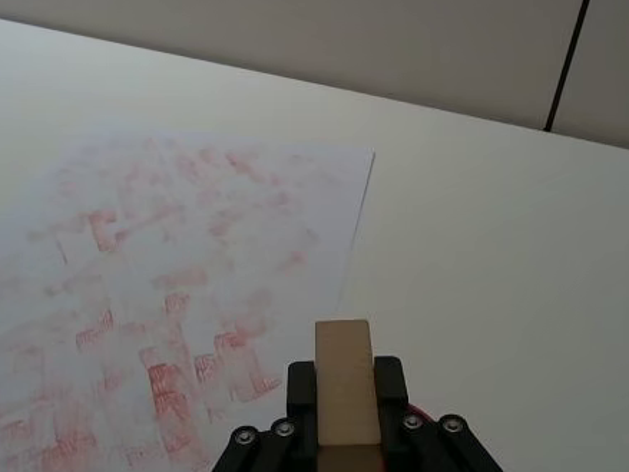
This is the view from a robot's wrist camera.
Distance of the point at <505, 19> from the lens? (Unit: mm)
387 mm
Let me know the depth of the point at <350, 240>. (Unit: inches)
12.4 in
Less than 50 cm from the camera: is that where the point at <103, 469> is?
Yes
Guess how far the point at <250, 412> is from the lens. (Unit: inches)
9.0 in
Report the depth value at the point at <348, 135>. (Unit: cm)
40.4 cm
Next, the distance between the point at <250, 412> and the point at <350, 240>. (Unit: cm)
12.0 cm
